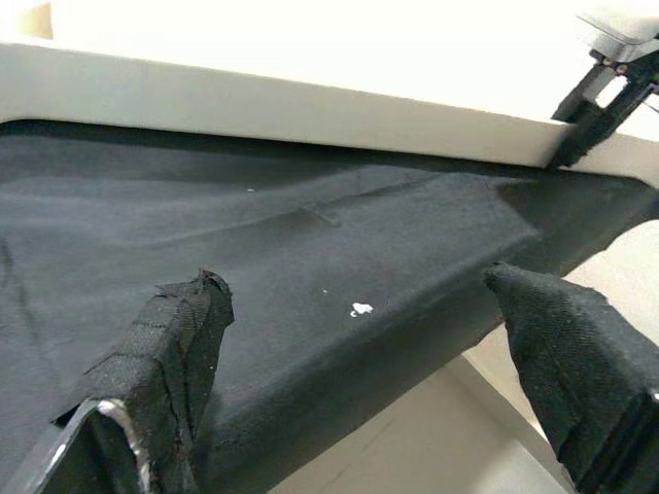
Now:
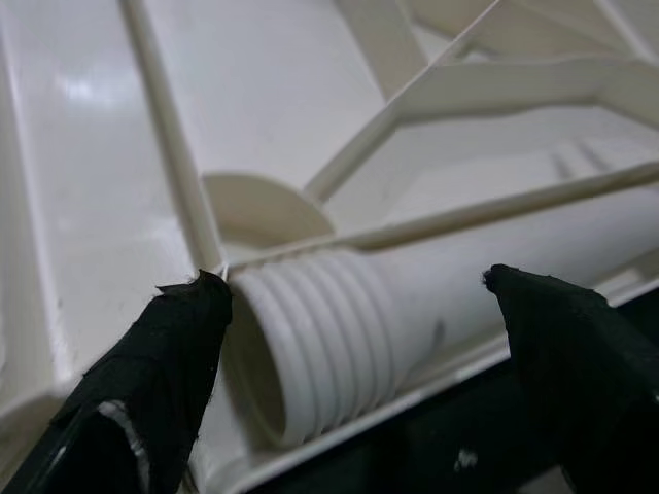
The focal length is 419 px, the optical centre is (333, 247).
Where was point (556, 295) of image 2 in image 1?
on the gripper
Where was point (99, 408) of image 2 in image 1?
on the gripper
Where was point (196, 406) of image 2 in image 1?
on the gripper
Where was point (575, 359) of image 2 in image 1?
on the gripper
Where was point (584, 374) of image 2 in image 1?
on the gripper
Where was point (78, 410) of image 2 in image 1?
on the gripper
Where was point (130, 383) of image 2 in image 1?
on the gripper
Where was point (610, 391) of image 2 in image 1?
on the gripper
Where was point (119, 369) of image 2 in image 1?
on the gripper
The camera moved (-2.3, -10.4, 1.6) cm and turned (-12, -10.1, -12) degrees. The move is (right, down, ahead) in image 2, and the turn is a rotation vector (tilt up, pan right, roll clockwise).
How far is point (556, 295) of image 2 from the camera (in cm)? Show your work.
Same point in image 1: it moves with the camera, so can't triangulate
Estimated depth ≈ 7.7 cm
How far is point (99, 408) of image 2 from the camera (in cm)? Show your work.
Same point in image 1: it moves with the camera, so can't triangulate
Estimated depth ≈ 5.7 cm
